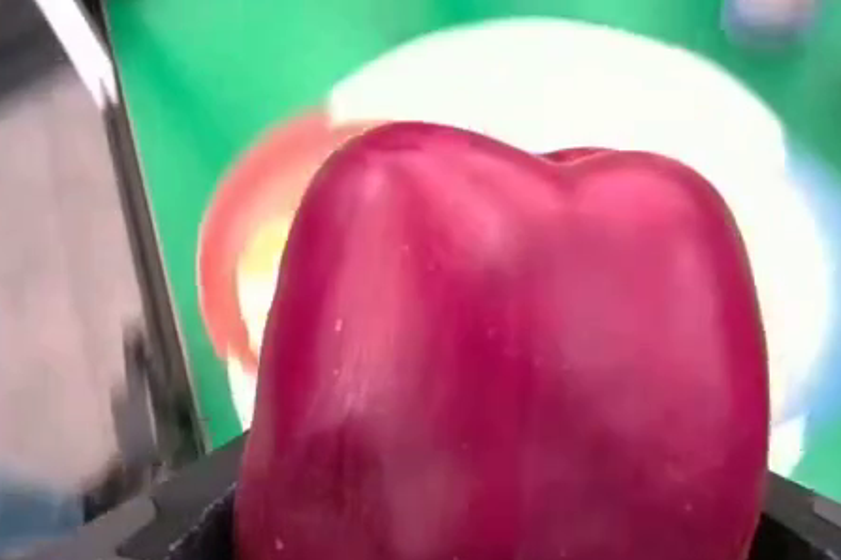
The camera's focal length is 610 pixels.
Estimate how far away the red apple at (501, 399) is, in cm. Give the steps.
Real size ≈ 5.4 cm
Edge pixels: (256, 399), (766, 399)
Size in the image = 766 − 256 = 510 px
Depth = focal length × real size ÷ size in the image = 610 × 5.4 ÷ 510 = 6.5 cm
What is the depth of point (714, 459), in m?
0.061
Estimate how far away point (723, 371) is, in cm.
6.1
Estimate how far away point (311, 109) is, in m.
0.456
